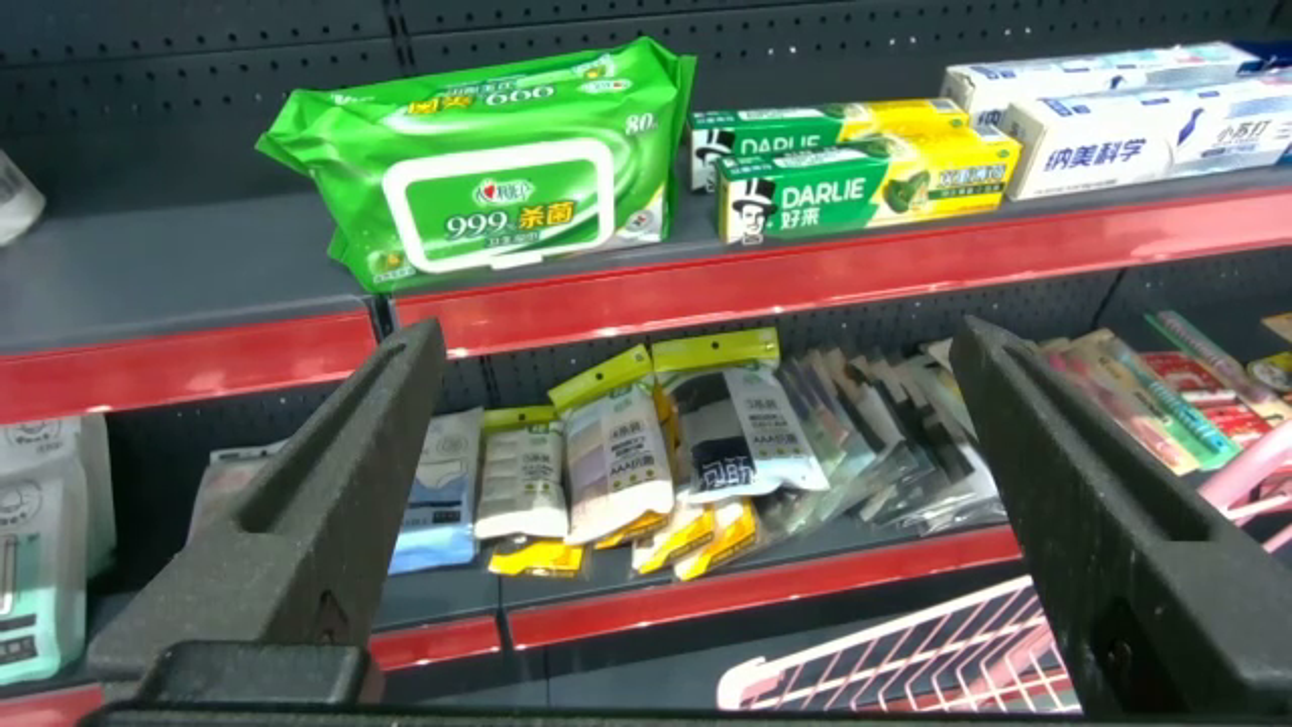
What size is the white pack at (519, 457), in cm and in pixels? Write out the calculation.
Actual span ≈ 16.7 cm
Opposite edges: (518, 409), (522, 534)
Span in pixels = √((522 − 518)² + (534 − 409)²) = 125 px
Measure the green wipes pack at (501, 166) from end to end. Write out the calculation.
Actual span ≈ 19.0 cm
Opposite edges: (321, 194), (679, 140)
Span in pixels = √((679 − 321)² + (194 − 140)²) = 362 px
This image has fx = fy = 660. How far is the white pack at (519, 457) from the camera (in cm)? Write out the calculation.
Distance from the camera = focal length × actual span ÷ span in pixels = 660 × 16.7 ÷ 125 = 88.2 cm
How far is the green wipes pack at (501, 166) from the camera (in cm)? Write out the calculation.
Distance from the camera = focal length × actual span ÷ span in pixels = 660 × 19.0 ÷ 362 = 34.6 cm
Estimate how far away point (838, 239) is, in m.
0.42
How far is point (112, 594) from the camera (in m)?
0.69
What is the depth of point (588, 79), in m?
0.35
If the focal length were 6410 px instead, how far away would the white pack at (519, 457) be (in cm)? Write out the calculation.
Distance from the camera = focal length × actual span ÷ span in pixels = 6410 × 16.7 ÷ 125 = 856.4 cm
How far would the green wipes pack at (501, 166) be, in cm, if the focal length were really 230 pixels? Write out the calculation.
Distance from the camera = focal length × actual span ÷ span in pixels = 230 × 19.0 ÷ 362 = 12.1 cm
